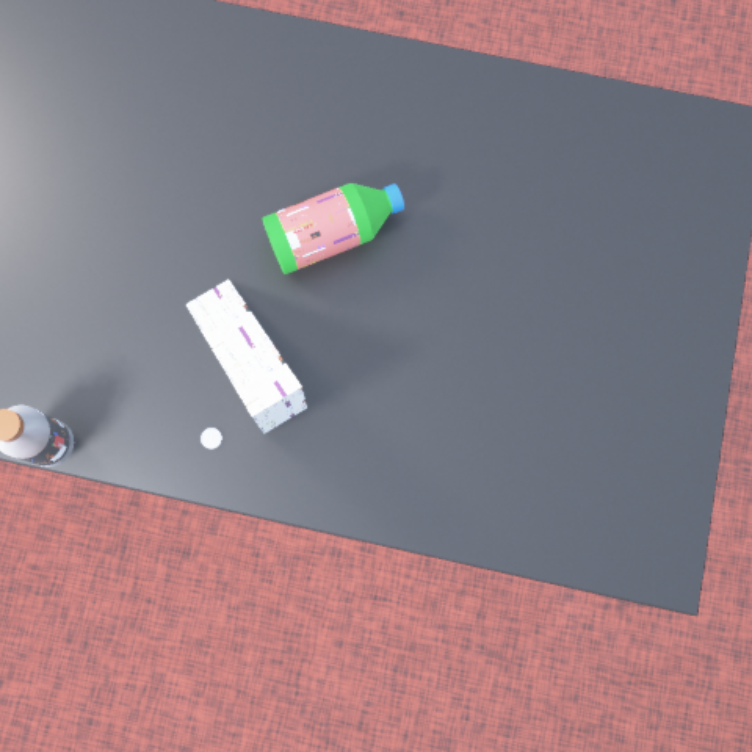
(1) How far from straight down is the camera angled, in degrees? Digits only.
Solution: 11
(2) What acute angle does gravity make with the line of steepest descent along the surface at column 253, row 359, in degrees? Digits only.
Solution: 54
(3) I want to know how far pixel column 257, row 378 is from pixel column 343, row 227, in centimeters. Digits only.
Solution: 19.4
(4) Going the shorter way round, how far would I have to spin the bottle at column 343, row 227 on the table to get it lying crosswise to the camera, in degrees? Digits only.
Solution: 23
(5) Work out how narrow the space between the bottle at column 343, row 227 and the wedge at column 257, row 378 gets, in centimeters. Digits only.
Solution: 5.4
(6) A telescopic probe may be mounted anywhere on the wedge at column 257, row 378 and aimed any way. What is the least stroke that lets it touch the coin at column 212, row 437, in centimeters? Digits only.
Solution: 3.9
